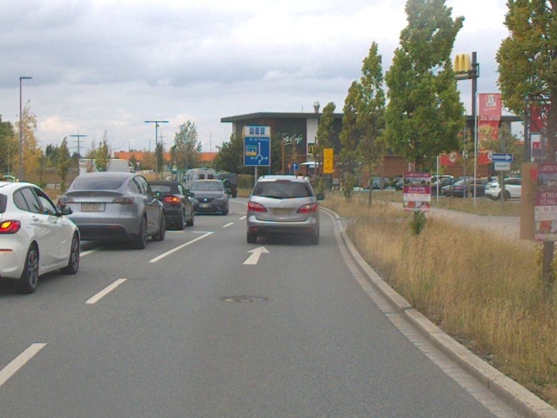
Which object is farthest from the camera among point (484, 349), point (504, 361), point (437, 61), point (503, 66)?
point (437, 61)

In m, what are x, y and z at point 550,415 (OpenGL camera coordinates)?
(1.71, -1.24, -6.32)

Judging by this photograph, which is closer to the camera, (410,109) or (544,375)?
(544,375)

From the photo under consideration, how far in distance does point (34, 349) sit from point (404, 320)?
4199 millimetres

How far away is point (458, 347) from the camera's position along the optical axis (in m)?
8.77

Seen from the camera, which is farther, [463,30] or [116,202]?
[463,30]

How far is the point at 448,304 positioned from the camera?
35.9 feet

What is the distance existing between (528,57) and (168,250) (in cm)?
1161

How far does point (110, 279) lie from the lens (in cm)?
1498

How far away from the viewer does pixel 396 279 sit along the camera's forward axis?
14446 millimetres

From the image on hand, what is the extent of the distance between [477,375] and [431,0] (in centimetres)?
1513

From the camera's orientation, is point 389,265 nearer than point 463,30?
Yes

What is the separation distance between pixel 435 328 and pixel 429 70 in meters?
13.0

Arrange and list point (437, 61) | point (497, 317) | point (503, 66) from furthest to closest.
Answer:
point (437, 61), point (503, 66), point (497, 317)

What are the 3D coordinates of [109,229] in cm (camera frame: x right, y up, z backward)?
(-351, -40, -2029)

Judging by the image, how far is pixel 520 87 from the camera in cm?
1118

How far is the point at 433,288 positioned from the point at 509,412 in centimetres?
438

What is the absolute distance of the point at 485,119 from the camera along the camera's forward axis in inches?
2280

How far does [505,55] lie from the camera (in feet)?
37.9

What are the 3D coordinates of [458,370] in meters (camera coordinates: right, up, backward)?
(1.48, -1.26, -8.19)

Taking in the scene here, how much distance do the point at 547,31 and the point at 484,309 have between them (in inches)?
122

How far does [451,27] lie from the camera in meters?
21.8

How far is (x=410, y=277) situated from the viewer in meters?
12.9
